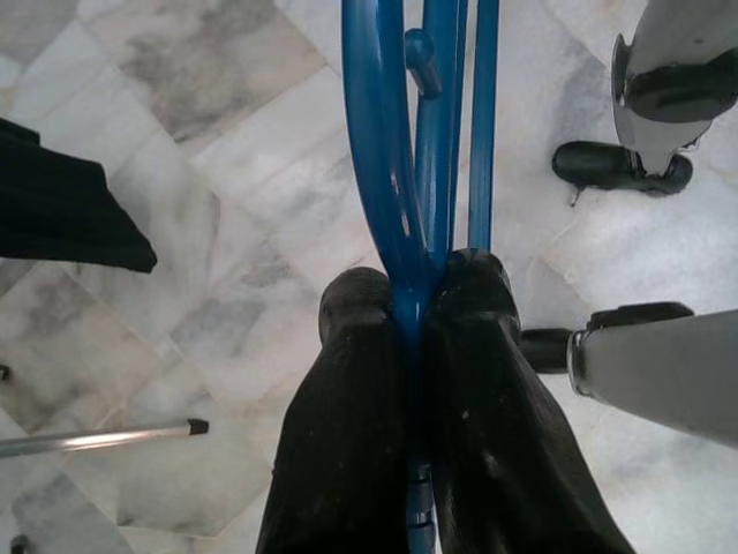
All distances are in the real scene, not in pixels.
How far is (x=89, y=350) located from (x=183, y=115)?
0.478 meters

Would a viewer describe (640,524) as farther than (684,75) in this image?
Yes

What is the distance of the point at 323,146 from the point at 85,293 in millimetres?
540

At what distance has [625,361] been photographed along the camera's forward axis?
1.089 ft

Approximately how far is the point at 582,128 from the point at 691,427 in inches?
22.60

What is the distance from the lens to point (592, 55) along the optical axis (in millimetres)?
715

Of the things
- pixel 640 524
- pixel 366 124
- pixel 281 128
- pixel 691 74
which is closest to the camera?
pixel 366 124

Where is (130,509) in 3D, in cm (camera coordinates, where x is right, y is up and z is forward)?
(-45.1, -41.7, 84.8)

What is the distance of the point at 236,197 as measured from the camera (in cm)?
81.7

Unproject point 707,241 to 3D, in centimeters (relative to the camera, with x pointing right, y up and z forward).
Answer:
(48.1, 6.0, 67.0)

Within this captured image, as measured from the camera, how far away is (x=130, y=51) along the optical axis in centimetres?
88.0

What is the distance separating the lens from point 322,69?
796 mm

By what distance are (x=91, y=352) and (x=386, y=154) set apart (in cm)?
98.6

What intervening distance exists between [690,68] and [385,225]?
1.290ft

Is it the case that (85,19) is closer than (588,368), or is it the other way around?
(588,368)

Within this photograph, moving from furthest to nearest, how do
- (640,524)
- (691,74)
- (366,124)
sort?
(640,524) > (691,74) > (366,124)

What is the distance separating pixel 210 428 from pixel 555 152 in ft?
2.421

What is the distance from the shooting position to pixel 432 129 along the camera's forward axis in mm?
101

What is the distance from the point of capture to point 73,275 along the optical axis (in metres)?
0.887

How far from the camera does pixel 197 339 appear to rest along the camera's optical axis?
0.823m

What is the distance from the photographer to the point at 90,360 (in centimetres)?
87.5

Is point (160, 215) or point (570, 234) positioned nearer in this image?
point (570, 234)

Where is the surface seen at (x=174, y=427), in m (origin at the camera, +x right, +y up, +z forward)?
(-0.340, -0.246, 0.782)
